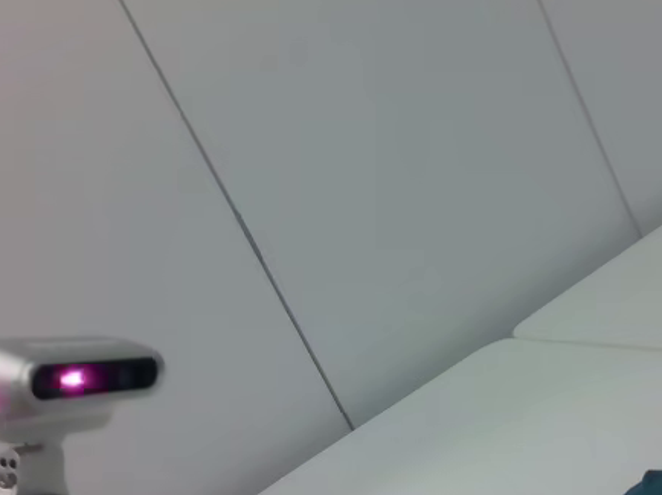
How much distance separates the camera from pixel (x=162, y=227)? It's 0.839 m away.
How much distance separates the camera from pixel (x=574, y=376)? It's 0.724 m away.
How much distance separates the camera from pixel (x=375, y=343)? It's 0.915 m away.
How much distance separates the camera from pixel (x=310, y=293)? It's 0.890 m away.
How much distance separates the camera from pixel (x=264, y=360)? It's 0.875 m away.
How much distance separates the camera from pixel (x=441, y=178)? It's 0.936 m away.
